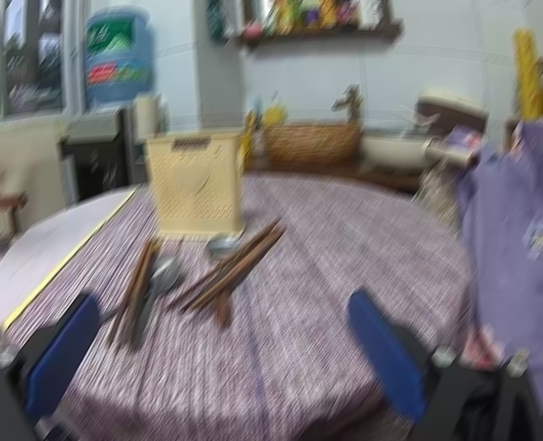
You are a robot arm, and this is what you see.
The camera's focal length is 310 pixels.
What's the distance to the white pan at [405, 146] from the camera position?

Somewhere near 83.4 centimetres.

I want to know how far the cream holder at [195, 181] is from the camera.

About 42.4 centimetres from the camera.

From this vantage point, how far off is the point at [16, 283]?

It's 28.8 centimetres away.

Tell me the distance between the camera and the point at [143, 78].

Maybe 102.4 centimetres.

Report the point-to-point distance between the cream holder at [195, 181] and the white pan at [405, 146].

My estimate is 67.2 centimetres.

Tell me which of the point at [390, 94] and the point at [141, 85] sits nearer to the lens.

Should be the point at [141, 85].

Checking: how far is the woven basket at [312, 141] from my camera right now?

Depth: 97.6 centimetres.

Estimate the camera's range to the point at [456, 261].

The depth is 34.9 centimetres.

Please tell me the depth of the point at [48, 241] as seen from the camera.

Looks like 42.0 centimetres.

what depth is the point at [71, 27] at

Estimated at 93.2 centimetres.

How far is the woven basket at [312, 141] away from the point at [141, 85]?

Looks like 69.1 centimetres.

